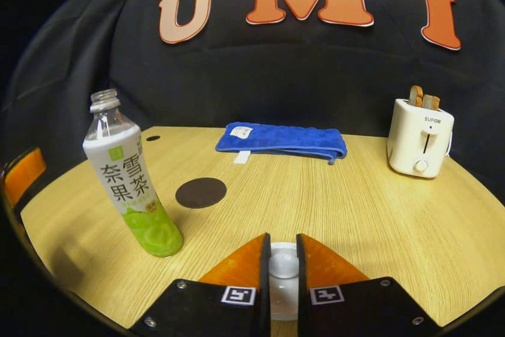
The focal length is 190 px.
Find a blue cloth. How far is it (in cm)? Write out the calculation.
Position in the image: (279, 141)
Opposite edges: (217, 143), (345, 144)
Span in the image = sqrt((345 - 217)^2 + (144 - 143)^2) = 128 px
Physical span ≈ 35.5 cm
Distance from the camera = focal length * physical span / span in the image = 190 * 35.5 / 128 = 52.7 cm
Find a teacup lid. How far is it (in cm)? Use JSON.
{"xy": [283, 265], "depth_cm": 10.6}
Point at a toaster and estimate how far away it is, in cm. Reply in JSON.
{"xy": [420, 137], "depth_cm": 33.3}
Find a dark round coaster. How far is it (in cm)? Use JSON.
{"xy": [200, 192], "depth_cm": 31.7}
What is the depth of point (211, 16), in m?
0.466
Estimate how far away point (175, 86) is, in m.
0.629
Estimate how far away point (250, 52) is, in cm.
53.2
